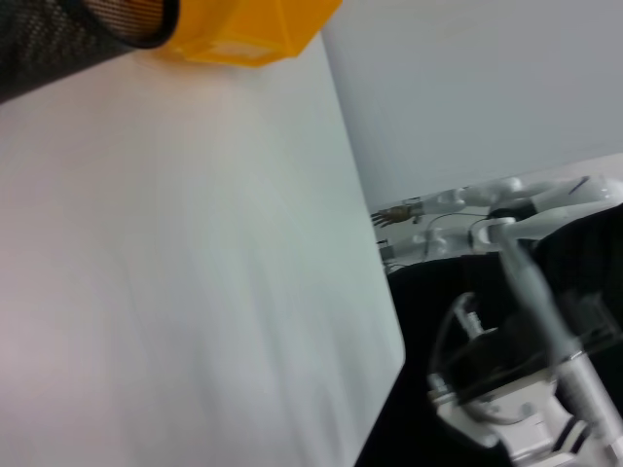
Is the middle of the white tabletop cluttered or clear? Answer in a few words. It is clear.
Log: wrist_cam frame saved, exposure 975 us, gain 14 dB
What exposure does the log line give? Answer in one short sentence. The exposure is 975 us.
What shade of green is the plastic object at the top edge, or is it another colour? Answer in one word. Orange
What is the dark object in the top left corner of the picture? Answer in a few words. a black mesh container
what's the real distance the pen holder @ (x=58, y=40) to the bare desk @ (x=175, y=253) I'd say 189 millimetres.
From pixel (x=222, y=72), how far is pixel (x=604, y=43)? The distance is about 462 millimetres.
